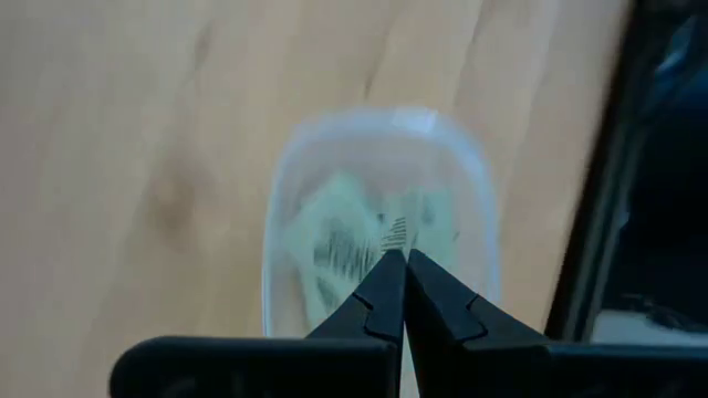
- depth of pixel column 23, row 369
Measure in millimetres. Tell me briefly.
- The camera is 167 mm from pixel column 23, row 369.
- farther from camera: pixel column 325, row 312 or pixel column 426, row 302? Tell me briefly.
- Looks like pixel column 325, row 312.
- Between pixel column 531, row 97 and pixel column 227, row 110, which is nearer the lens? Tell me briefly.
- Pixel column 227, row 110 is nearer.
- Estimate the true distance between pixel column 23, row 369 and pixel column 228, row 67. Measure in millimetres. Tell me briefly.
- roughly 174 mm
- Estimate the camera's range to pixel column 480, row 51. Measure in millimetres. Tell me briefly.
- Its depth is about 208 mm.
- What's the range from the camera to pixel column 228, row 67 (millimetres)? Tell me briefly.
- Close to 185 mm.
